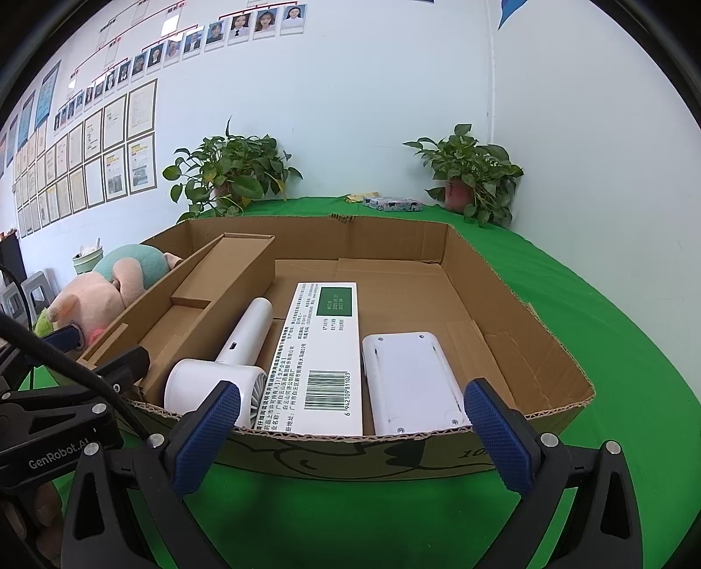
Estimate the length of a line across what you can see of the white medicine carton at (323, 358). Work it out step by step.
True size ≈ 6.1 cm
Opposite edges: (273, 358), (360, 358)
Size in the image = 360 - 273 = 87 px
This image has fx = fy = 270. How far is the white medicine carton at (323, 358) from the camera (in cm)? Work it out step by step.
Depth = focal length * true size / size in the image = 270 * 6.1 / 87 = 18.9 cm
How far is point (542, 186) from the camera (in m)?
0.626
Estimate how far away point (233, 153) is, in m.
0.809
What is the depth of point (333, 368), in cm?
17.3
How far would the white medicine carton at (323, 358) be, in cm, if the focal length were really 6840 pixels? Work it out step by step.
Depth = focal length * true size / size in the image = 6840 * 6.1 / 87 = 479.6 cm
